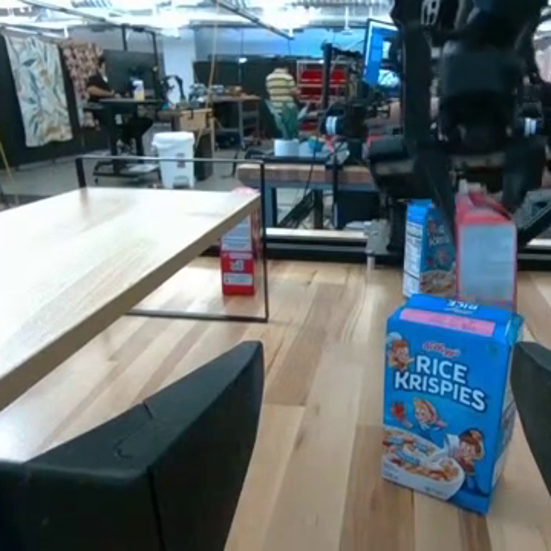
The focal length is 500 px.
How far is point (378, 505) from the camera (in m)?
0.32
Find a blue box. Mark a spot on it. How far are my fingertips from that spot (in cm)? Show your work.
Where the fingertips would meet: pixel (395, 366), depth ≈ 11.0 cm
Blue box: pixel (449, 404), depth ≈ 29.4 cm
Ahead = object depth − fingertip depth = 29.4 − 11.0 = 18.4 cm
Right of the fingertips ≈ 4.9 cm
Down from the fingertips ≈ 5.5 cm
Total distance = √(ahead² + right² + down²) = √(18.4² + 4.9² + 5.5²) = 19.8 cm
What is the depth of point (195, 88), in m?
4.06
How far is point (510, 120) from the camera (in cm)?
39.3
